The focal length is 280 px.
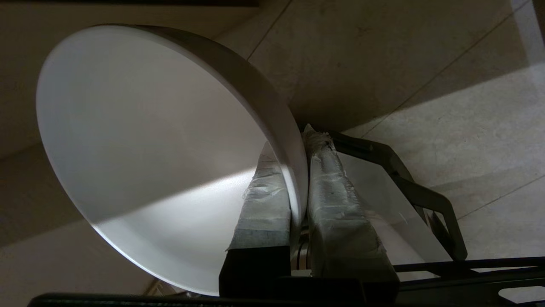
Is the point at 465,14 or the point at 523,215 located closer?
the point at 465,14

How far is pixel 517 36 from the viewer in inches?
19.55

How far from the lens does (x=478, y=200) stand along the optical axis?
0.649 m

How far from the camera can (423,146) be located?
2.071 ft

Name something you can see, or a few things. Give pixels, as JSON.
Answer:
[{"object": "dish", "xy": [149, 141]}]

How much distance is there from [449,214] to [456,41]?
33.1cm

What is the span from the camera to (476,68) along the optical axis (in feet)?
1.758

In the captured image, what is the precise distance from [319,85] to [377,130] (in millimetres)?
172

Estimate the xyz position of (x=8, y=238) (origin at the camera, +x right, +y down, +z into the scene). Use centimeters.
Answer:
(-76.7, 24.2, 77.5)

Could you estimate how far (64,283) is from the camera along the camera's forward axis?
2.767ft

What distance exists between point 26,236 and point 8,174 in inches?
7.69

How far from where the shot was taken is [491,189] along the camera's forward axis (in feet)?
2.063

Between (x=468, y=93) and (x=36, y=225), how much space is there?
1.224 metres

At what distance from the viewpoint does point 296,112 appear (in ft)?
2.223

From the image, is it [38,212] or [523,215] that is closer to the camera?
[523,215]

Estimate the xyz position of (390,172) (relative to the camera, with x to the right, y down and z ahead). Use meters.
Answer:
(0.193, 0.029, 0.456)

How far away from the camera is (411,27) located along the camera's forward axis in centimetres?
53.8

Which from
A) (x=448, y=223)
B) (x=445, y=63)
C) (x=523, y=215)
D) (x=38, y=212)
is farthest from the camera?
(x=38, y=212)
